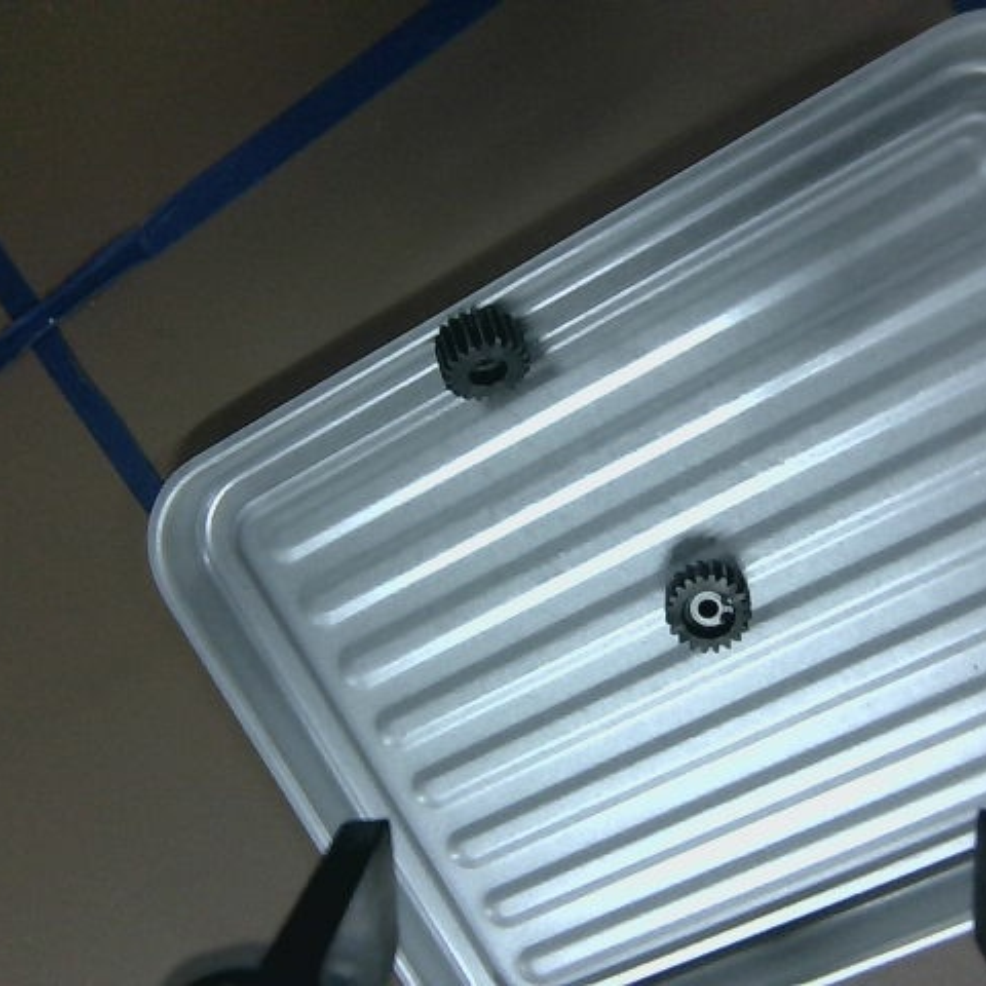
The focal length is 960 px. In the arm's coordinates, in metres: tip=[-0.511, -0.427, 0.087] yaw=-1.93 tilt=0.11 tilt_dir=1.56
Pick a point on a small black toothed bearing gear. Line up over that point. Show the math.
Small black toothed bearing gear: pixel (707, 600)
Spot straight below the gripper: (689, 661)
Gap right in the picture ≈ 0.005 m
Gap up in the picture ≈ 0.018 m
Picture right, in the arm's axes = (cos(yaw), sin(yaw)) = (cos(-1.93), sin(-1.93)) = (-0.352, -0.936)
Picture up, in the arm's axes = (-sin(yaw), cos(yaw)) = (0.936, -0.352)
Move = gap right × picture right + gap up × picture up = 0.005 × (-0.352, -0.936) + 0.018 × (0.936, -0.352) = (0.015, -0.011) m
Target = tip + move = (-0.511, -0.427) + (0.015, -0.011) = (-0.496, -0.438) m
Distance to move = √(0.015² + (-0.011)²) = 0.019 m
Lined up before the move (within 0.02 m)? 0.019 < 0.02, so yes
